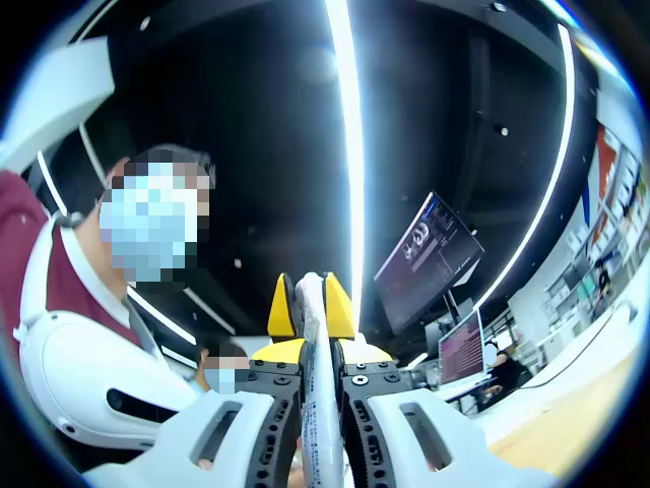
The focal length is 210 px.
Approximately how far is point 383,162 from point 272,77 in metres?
1.460

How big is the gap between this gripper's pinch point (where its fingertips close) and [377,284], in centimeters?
92.7

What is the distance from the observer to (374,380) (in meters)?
0.066

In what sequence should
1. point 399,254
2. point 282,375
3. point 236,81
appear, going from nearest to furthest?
point 282,375
point 399,254
point 236,81

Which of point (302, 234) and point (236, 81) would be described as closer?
point (236, 81)

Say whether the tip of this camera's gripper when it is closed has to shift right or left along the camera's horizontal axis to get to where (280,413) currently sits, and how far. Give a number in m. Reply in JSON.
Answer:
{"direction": "left", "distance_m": 0.024}

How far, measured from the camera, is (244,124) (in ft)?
5.984

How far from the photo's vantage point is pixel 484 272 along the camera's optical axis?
10.617 ft

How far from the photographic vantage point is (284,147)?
2003 mm

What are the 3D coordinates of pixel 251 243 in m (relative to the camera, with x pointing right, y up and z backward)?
(-0.938, 0.002, -2.737)

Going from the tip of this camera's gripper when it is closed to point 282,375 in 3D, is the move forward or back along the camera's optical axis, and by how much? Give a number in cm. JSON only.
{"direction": "back", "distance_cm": 5.8}

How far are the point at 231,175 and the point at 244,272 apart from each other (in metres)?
1.535

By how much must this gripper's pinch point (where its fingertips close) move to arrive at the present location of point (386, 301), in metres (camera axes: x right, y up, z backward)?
(0.281, -0.207, -0.792)

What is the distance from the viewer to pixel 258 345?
4.278 metres

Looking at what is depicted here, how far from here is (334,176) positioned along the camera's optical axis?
7.202 ft

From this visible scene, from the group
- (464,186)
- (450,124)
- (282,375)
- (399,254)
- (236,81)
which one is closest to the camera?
(282,375)

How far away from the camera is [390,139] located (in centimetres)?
198.0

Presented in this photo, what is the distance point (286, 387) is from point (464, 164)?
285.6cm

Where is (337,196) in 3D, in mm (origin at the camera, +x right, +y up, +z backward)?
(173, 522, -2341)

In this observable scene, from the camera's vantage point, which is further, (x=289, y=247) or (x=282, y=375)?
(x=289, y=247)

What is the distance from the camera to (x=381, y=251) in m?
2.935

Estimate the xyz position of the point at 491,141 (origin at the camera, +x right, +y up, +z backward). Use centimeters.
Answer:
(212.2, 127.9, -183.4)

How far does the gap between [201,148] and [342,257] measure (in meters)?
2.247

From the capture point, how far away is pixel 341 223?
8.392 feet

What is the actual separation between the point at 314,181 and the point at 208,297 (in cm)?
290.2

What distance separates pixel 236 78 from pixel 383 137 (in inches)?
64.24

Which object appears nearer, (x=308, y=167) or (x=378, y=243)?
(x=308, y=167)
